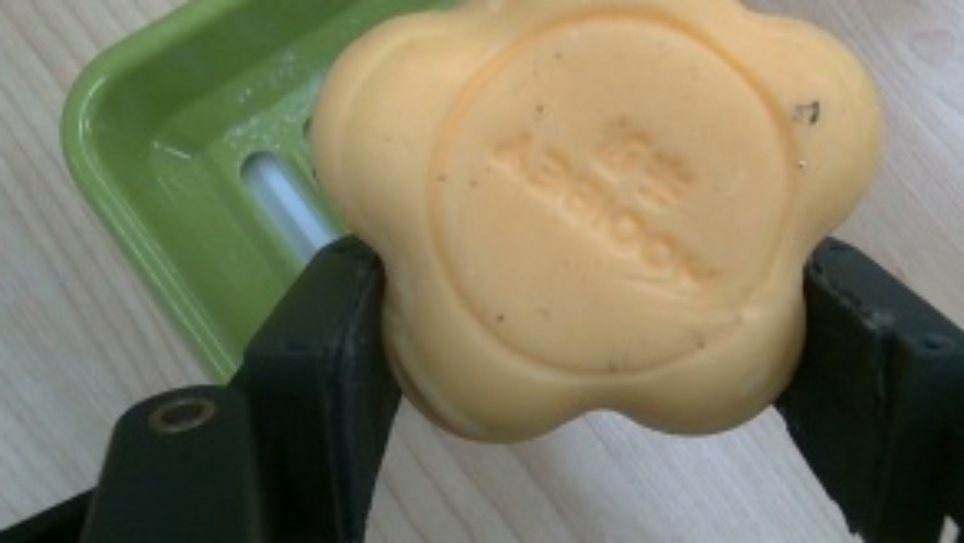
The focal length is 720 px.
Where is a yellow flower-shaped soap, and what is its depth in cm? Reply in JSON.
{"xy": [597, 136], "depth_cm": 6.6}
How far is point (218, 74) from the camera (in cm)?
15.8
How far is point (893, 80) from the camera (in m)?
0.21
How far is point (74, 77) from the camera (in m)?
0.18
